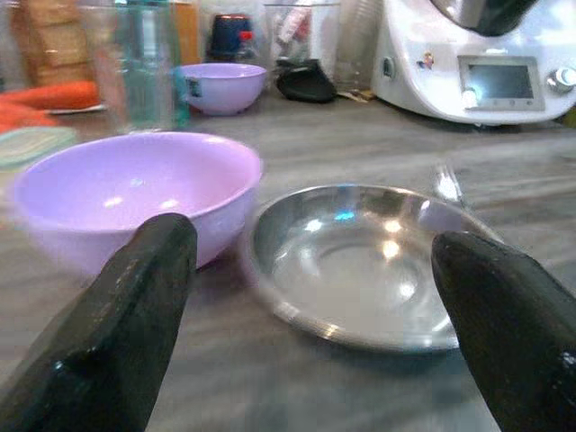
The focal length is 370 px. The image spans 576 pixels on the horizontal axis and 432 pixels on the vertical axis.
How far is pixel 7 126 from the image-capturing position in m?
0.418

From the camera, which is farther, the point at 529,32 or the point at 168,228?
the point at 529,32

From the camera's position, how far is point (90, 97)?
1.854 feet

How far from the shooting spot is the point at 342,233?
264mm

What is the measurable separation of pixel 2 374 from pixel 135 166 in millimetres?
151

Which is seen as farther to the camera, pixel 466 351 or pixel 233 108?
pixel 233 108

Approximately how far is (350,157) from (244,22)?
367 mm

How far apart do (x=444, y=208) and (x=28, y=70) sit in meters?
0.655

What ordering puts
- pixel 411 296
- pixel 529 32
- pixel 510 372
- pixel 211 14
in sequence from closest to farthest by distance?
pixel 510 372, pixel 411 296, pixel 529 32, pixel 211 14

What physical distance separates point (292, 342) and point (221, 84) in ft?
1.376

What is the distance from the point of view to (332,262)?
0.243 metres

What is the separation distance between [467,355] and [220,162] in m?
0.214

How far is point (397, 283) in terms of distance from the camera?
0.227 metres

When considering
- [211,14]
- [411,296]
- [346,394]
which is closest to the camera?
[346,394]

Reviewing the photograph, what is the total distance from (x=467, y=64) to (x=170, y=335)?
1.873 feet

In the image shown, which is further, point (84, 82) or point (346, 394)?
point (84, 82)

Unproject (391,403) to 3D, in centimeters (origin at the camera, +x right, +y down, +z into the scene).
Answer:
(4.4, 8.3, 16.3)

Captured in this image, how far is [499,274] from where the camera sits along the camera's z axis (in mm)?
74

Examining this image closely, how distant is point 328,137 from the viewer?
1.599 feet

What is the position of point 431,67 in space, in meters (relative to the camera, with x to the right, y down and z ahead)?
(0.196, -0.210, 0.511)

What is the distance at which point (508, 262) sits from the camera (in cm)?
7.5

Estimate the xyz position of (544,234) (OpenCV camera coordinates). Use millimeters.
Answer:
(198, 14, 286)

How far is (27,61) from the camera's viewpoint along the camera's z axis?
1.866ft
